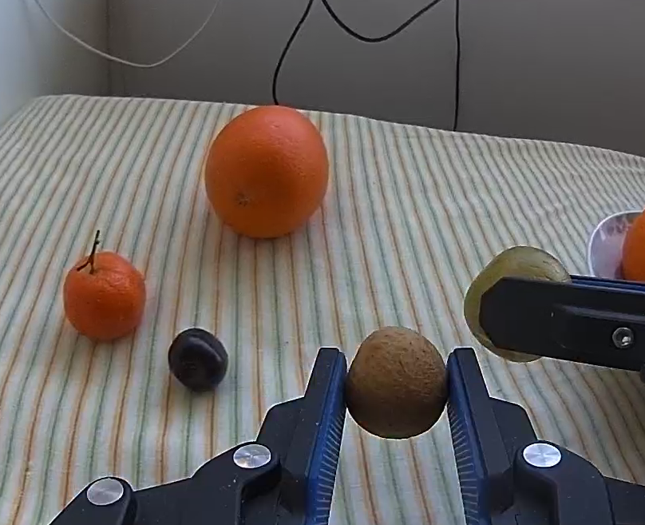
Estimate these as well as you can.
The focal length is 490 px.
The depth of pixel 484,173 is 330 mm.
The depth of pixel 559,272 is 126 mm.
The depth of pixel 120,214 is 256 mm.
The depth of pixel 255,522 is 73 mm.
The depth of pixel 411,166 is 321 mm.
